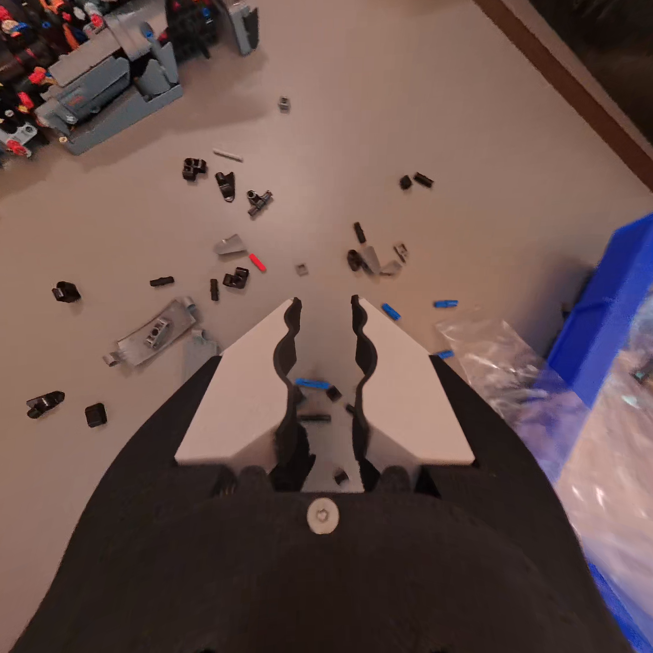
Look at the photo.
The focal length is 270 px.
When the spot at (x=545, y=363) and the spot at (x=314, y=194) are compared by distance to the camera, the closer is the spot at (x=545, y=363).
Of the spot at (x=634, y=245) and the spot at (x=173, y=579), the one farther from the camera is the spot at (x=634, y=245).
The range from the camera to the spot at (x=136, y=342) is 20.0 centimeters.
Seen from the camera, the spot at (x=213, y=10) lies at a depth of 22.1 centimeters.
